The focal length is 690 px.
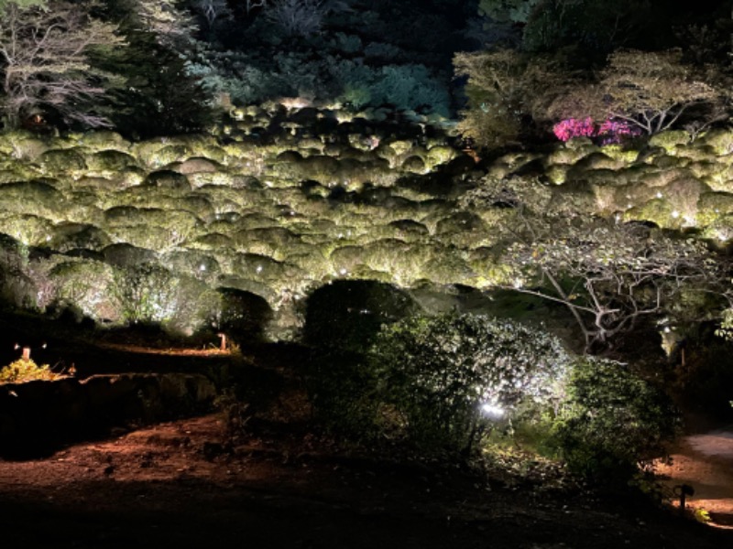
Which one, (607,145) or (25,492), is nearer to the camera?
(25,492)

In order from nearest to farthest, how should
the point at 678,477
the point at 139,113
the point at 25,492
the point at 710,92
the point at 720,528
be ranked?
1. the point at 25,492
2. the point at 720,528
3. the point at 678,477
4. the point at 710,92
5. the point at 139,113

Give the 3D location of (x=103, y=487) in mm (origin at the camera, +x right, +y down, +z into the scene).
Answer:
(-1997, 1620, 5223)

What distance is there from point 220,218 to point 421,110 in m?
25.8

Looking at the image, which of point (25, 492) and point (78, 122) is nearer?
point (25, 492)

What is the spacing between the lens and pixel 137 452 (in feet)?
20.5

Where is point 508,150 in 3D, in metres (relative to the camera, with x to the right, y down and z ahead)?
(5.43, -4.77, 26.36)

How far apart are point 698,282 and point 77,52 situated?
19.0m

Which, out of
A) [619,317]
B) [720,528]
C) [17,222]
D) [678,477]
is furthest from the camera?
[17,222]

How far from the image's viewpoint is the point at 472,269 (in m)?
15.1

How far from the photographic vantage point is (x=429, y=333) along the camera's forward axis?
23.9ft

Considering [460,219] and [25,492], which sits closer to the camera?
[25,492]

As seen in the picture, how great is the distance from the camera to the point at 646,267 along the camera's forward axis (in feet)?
37.5

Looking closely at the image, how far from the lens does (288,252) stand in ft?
50.7

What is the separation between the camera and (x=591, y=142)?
2406 cm

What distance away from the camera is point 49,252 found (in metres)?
13.0

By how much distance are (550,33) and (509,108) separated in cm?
640

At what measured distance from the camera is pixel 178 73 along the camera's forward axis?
92.9 feet

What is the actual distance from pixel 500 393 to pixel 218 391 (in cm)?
333

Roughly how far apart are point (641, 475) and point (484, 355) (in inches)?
87.2

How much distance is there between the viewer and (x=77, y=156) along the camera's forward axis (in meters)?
20.4

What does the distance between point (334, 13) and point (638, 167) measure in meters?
38.5

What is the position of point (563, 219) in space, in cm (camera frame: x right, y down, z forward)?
(377, -106, 1318)
